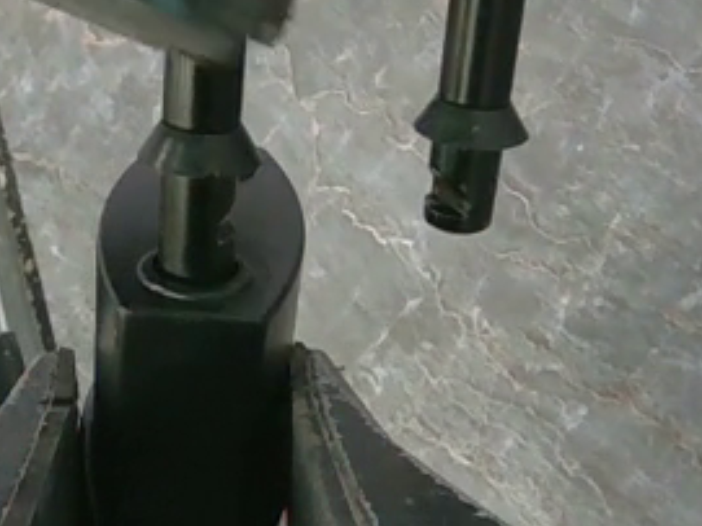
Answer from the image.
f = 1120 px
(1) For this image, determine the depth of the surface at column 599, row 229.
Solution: about 11.2 inches
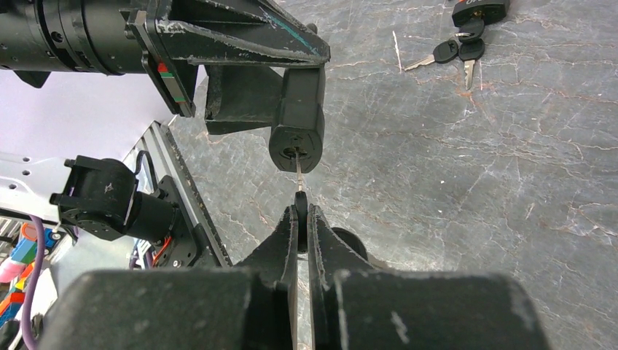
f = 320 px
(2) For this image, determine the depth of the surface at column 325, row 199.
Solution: about 13.1 inches
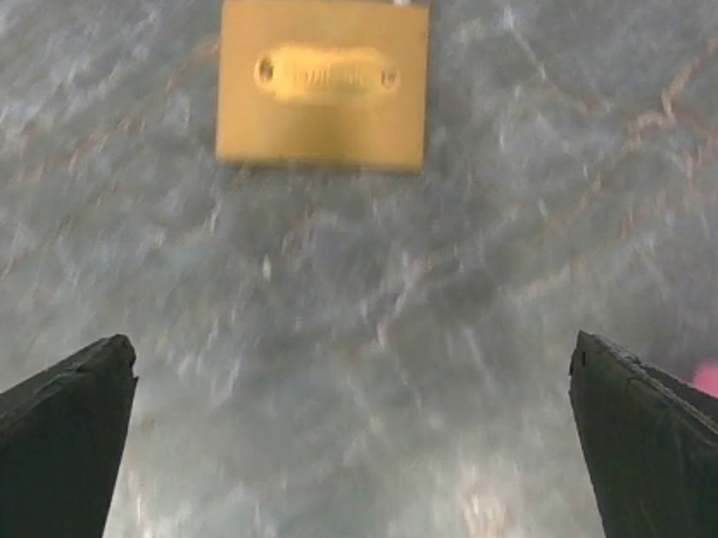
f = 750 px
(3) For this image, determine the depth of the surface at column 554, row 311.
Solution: about 8.5 inches
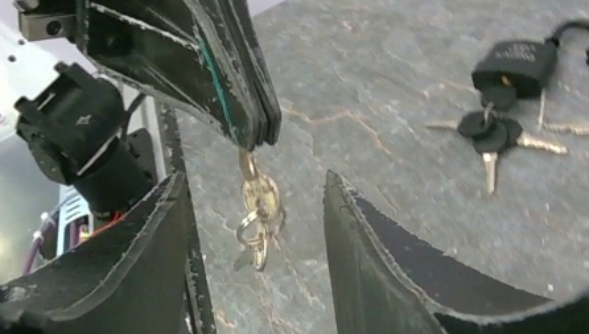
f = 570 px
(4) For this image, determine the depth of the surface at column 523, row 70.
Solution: about 18.2 inches
